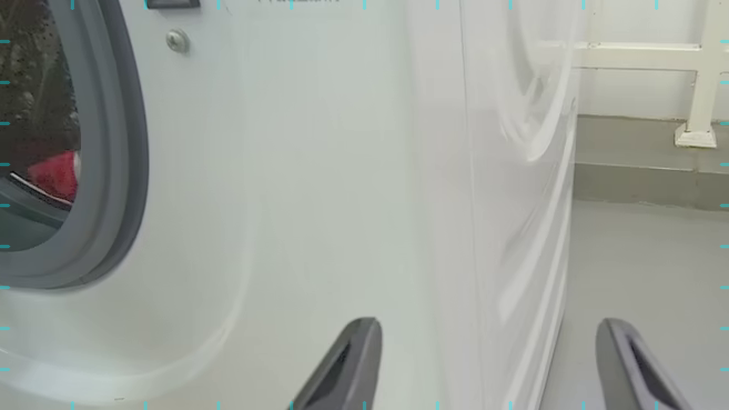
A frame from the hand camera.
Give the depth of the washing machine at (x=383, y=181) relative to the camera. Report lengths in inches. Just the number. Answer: 7.2
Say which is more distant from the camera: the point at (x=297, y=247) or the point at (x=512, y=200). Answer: point at (x=512, y=200)
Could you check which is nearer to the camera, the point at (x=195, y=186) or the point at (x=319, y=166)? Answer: point at (x=319, y=166)
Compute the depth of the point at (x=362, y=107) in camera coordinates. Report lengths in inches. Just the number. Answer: 6.8
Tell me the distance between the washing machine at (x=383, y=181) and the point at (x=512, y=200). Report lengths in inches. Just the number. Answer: 5.1
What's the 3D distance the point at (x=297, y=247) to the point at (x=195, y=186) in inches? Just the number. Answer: 2.5
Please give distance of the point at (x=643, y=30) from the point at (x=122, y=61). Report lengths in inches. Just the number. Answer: 33.5
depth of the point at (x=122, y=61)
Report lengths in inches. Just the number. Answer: 9.3
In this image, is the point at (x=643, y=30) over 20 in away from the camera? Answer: yes
